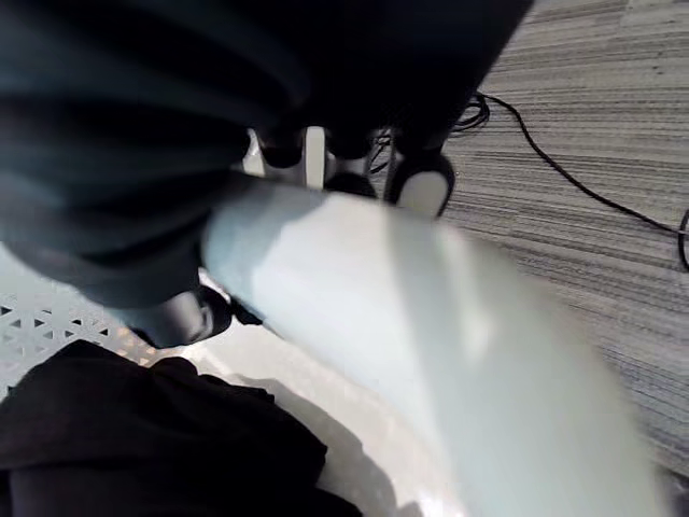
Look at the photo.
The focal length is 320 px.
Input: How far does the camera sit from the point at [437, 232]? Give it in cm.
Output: 6.7 centimetres
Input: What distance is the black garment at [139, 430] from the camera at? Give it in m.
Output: 0.156 metres
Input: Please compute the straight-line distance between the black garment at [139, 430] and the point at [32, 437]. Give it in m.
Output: 0.042 metres
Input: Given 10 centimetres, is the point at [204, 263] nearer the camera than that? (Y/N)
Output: Y
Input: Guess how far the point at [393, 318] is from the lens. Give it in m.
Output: 0.063 metres
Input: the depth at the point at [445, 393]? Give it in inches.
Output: 2.5 inches
